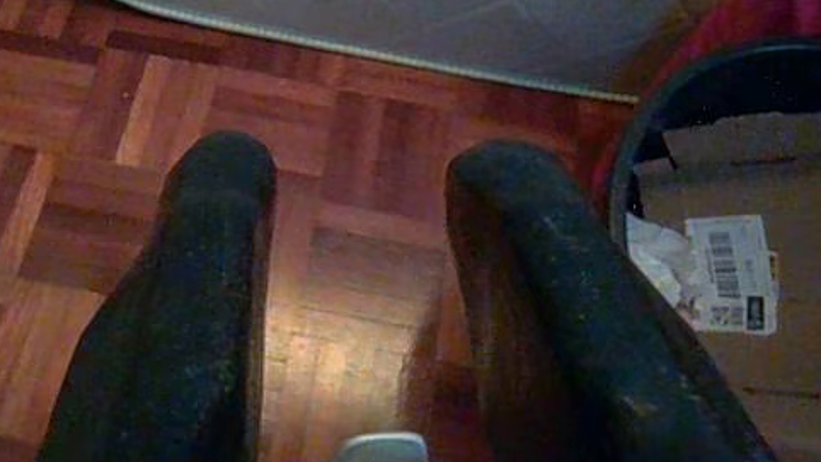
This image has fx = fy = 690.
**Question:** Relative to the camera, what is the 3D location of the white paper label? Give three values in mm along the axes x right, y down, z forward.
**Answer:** (289, 111, 465)

